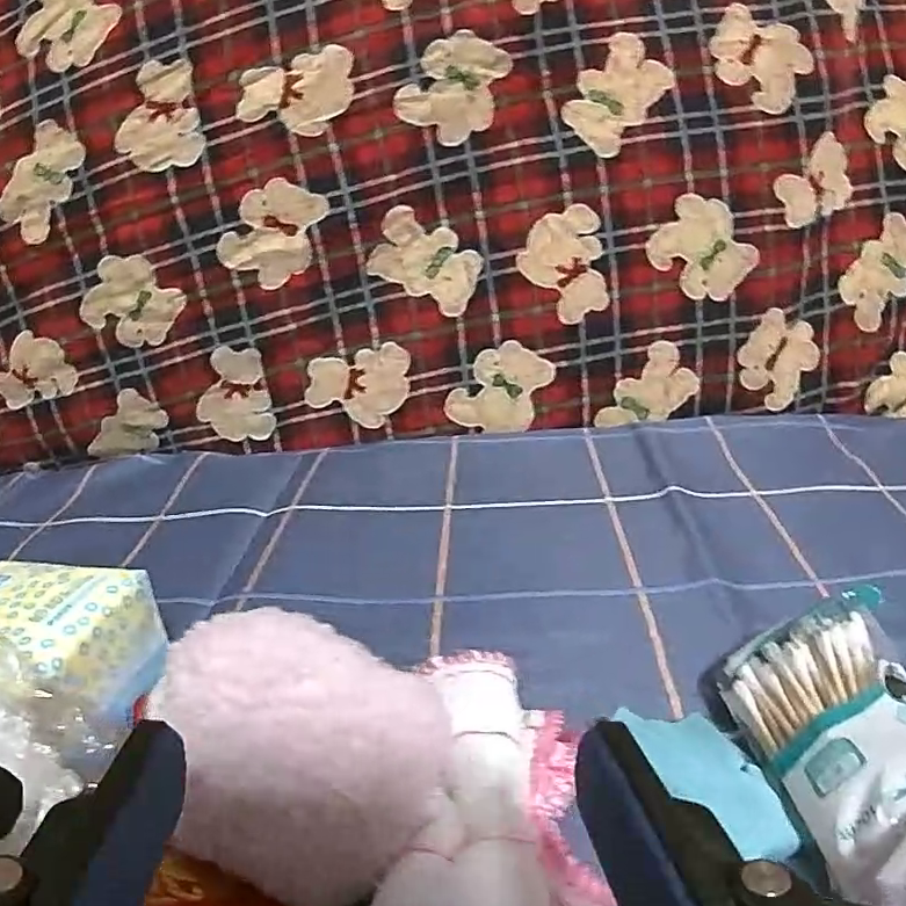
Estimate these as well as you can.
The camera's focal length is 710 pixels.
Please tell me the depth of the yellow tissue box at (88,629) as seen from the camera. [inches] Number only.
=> 9.2
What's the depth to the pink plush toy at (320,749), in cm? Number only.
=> 15.6
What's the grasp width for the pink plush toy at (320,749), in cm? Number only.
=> 7.2
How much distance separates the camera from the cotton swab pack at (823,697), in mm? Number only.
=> 193
